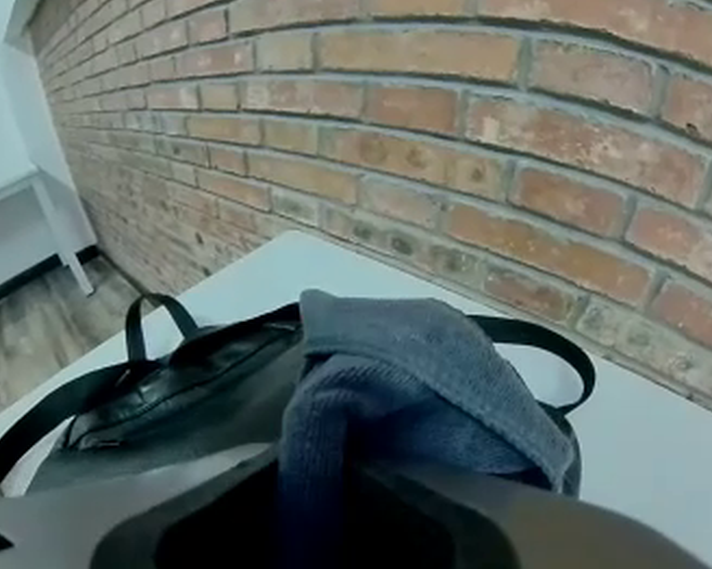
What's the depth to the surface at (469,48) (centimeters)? 28 cm.
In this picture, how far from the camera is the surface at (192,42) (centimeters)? 46 cm.
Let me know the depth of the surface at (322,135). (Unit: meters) 0.43 m.
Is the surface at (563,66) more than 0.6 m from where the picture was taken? No.
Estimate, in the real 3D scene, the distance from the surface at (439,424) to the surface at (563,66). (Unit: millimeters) 318 mm.
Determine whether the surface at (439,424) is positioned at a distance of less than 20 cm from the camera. Yes.
